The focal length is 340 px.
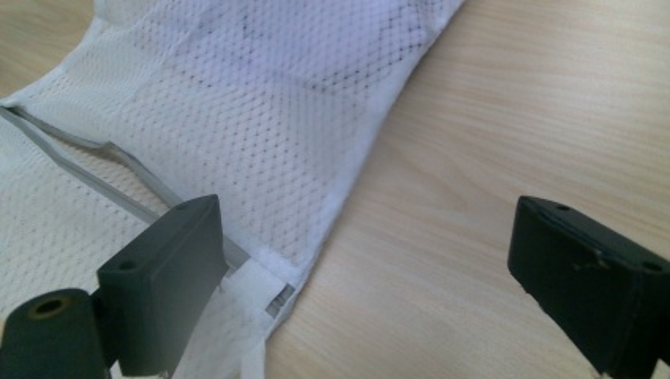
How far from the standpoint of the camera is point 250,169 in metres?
0.197

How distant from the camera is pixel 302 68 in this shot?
0.220m

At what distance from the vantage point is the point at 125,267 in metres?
0.063

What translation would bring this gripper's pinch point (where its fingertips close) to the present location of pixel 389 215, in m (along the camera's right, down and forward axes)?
(0.020, 0.008, 0.070)

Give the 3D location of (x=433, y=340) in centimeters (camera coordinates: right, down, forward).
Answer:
(4.4, 6.7, 15.1)

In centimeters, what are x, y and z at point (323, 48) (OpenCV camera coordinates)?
(-0.7, -9.0, 21.9)

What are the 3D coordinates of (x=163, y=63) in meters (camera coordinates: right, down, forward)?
(-0.128, -0.094, 0.256)

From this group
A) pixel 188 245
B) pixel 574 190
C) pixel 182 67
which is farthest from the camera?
pixel 182 67

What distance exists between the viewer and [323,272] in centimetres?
17.2

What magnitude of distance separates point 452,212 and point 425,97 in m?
0.083

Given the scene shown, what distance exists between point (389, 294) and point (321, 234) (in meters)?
0.045

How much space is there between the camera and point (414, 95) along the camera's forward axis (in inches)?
8.79

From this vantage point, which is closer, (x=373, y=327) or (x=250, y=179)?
(x=373, y=327)

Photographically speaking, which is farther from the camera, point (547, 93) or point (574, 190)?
point (547, 93)

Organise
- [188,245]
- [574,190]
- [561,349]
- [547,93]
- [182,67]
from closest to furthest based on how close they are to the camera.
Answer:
[188,245]
[561,349]
[574,190]
[547,93]
[182,67]

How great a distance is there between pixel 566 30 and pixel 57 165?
354 mm

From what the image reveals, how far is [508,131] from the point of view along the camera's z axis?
0.200m

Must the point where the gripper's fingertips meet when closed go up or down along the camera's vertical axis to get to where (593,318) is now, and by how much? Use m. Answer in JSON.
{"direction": "down", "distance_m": 0.019}

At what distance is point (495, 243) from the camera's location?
0.169 metres

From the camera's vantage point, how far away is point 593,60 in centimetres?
21.9

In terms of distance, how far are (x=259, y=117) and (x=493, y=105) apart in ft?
0.476

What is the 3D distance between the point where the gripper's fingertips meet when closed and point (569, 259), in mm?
58

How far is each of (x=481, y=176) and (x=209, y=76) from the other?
0.620 feet

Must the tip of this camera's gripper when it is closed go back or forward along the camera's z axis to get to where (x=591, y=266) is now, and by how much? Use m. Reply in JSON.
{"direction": "back", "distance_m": 0.046}

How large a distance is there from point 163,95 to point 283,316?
0.576 ft

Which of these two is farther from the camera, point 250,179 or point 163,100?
point 163,100

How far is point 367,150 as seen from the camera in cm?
19.7
